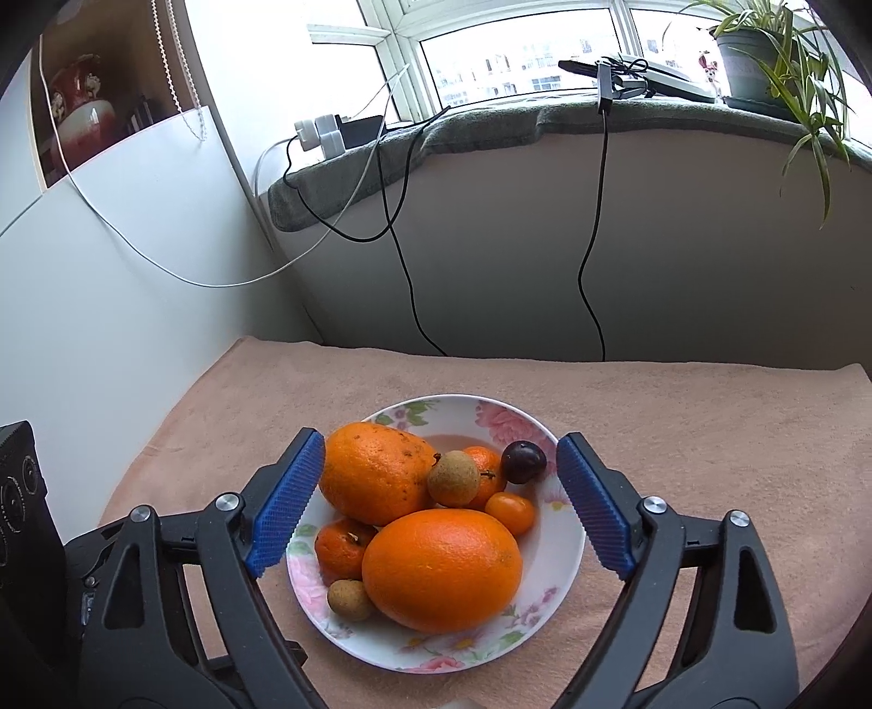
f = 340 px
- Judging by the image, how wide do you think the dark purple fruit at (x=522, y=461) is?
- My estimate is 2.4 cm.
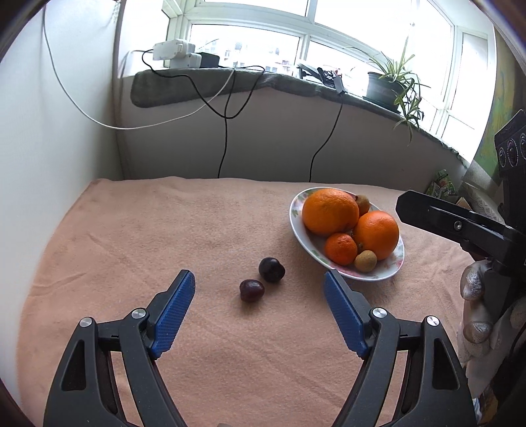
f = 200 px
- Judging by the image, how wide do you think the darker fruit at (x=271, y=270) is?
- My estimate is 2.8 cm.
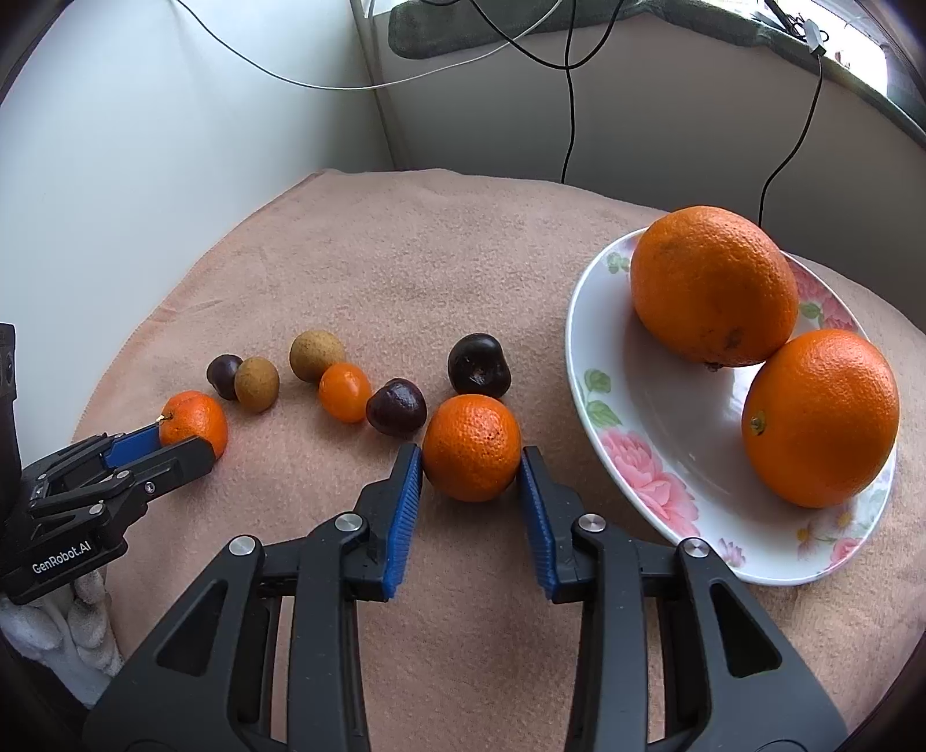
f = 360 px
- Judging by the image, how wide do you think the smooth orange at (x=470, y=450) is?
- My estimate is 3.1 cm.
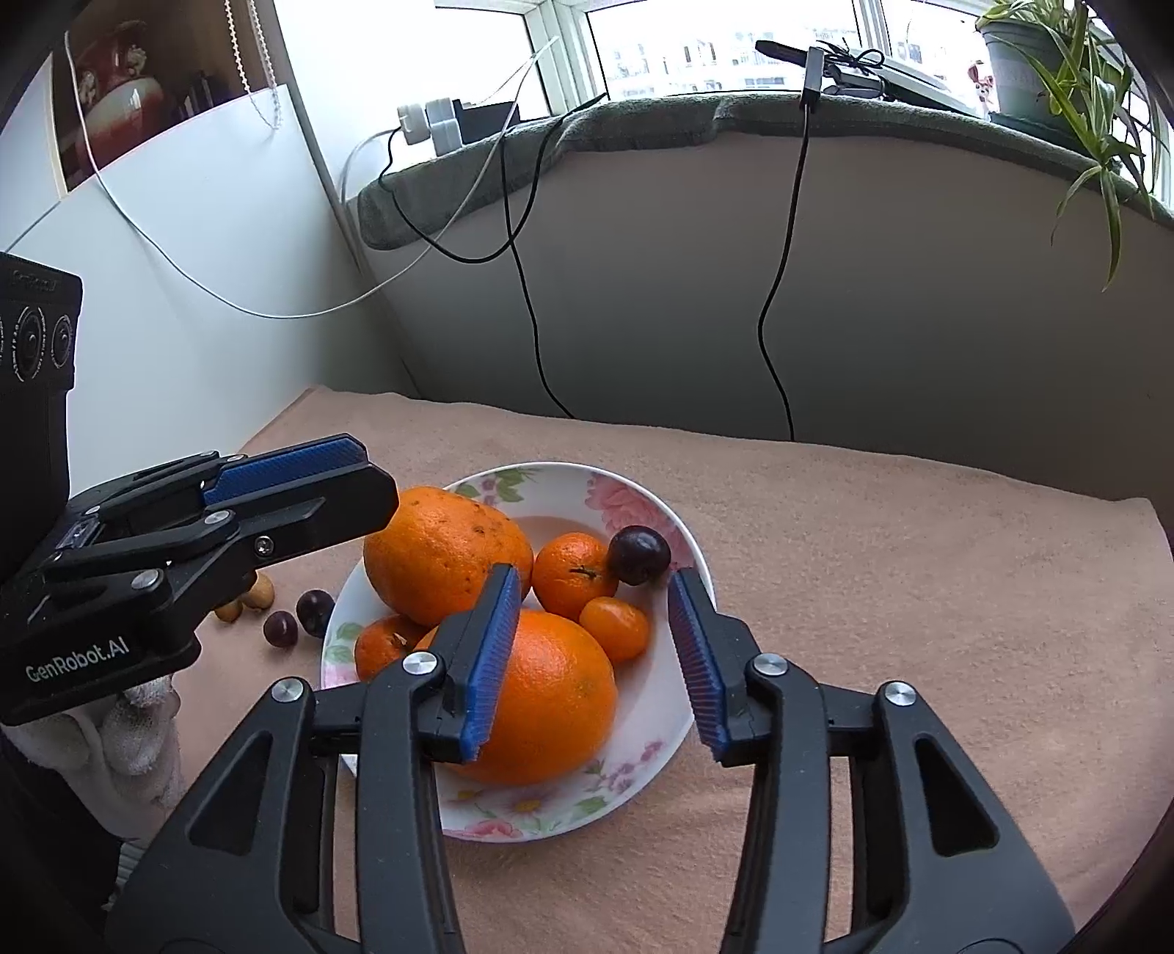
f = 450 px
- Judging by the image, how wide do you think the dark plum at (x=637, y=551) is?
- My estimate is 2.4 cm.
